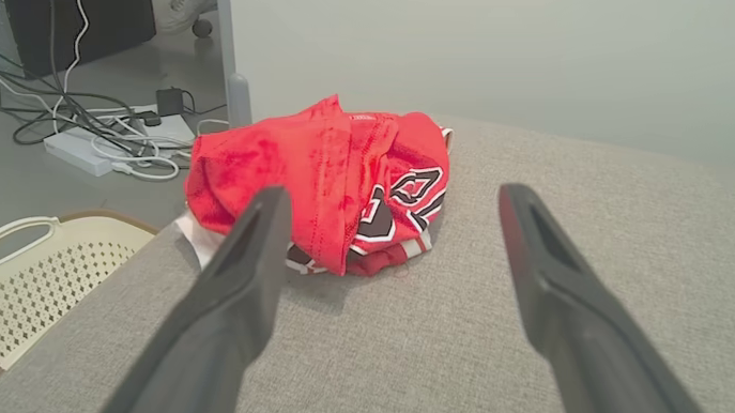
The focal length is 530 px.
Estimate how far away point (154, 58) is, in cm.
177.8
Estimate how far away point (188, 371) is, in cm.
6.5
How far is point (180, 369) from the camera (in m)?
0.065
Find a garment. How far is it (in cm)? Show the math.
Pixel: (334, 182)
Edges: (191, 159), (443, 209)
Apparent size = √((443 - 191)² + (209 - 159)²) = 257 px
Physical size ≈ 15.3 cm
Distance = focal length × physical size / apparent size = 530 × 15.3 / 257 = 31.6 cm
